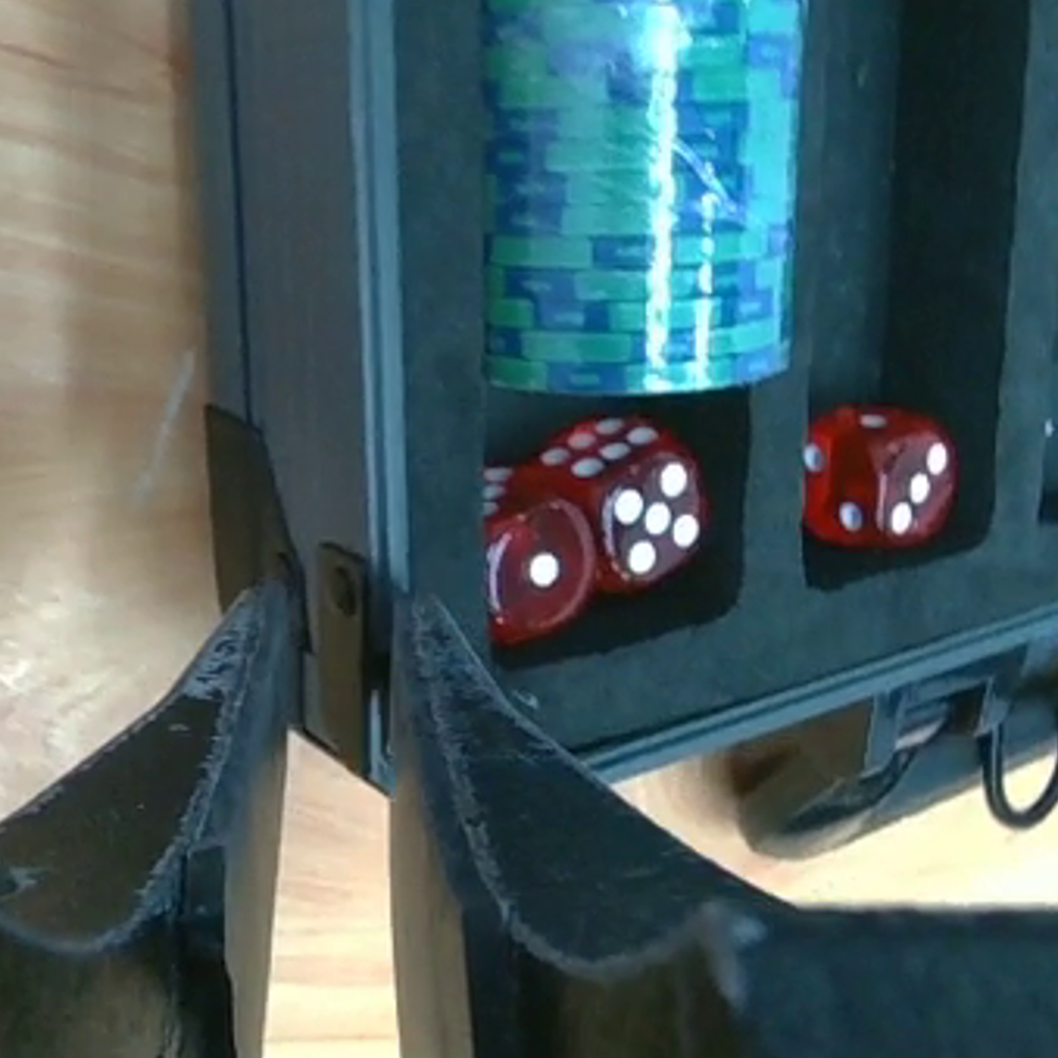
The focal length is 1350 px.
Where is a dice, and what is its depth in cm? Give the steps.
Pixel: (878, 454)
Endpoints: (880, 407), (880, 544)
Span in the image = 544 - 407 = 137 px
True span ≈ 2.1 cm
Depth = focal length * true span / span in the image = 1350 * 2.1 / 137 = 20.7 cm
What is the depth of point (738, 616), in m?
0.178
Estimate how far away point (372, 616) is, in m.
0.151
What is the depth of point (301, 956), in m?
0.218
